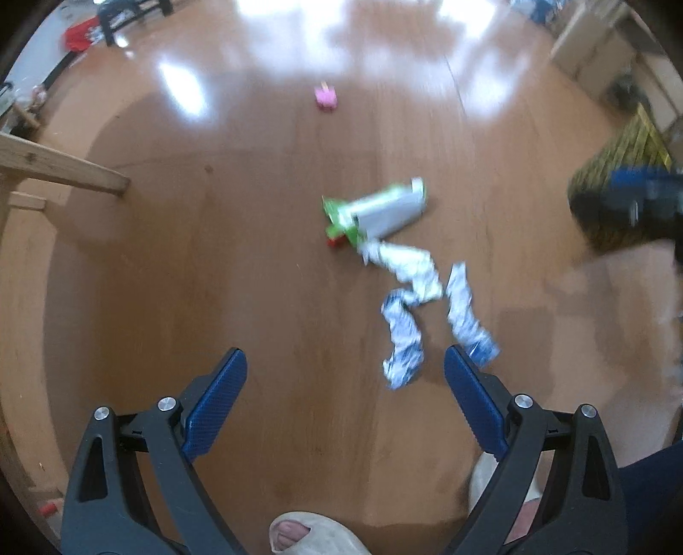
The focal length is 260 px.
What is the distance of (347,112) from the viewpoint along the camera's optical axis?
35.2cm

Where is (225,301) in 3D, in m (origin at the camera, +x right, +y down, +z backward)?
(-0.139, 0.030, -0.289)

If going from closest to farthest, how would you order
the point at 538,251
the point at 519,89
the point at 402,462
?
the point at 402,462 < the point at 538,251 < the point at 519,89

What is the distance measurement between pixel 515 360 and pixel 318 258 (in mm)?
301

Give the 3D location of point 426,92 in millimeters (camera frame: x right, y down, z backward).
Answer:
(153, -332, -375)

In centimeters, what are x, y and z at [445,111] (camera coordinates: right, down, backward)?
(17.9, -28.6, -36.8)

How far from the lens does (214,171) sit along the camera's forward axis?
1.051ft

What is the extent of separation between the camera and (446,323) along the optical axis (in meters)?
0.300

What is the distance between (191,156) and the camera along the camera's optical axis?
324 millimetres

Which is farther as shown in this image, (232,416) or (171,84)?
(171,84)

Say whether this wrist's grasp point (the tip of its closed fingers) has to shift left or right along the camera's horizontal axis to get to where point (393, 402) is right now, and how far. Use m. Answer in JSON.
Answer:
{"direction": "right", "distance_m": 0.060}

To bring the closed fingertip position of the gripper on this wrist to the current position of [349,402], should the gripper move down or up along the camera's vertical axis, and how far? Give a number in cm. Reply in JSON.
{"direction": "down", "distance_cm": 11.0}

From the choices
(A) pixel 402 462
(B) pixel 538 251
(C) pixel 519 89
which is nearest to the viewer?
(A) pixel 402 462

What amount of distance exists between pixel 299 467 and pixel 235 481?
95 millimetres

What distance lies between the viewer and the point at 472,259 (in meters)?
0.317

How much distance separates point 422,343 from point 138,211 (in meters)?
0.441

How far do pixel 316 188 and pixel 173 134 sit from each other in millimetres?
285

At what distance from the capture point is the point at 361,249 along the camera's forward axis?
0.307 metres

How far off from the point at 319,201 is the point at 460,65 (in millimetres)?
497

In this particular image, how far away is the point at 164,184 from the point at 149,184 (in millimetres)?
33

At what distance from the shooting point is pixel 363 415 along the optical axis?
27.4cm

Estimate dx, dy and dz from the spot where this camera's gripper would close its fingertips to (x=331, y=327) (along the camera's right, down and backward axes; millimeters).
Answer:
(-13, 23, -161)

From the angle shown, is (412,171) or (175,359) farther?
(412,171)

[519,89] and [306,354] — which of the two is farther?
[519,89]

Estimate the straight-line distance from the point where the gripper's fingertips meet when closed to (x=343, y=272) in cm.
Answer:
17.8

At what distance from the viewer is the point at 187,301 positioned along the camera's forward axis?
28.5 centimetres

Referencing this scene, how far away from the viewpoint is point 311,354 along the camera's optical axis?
284mm
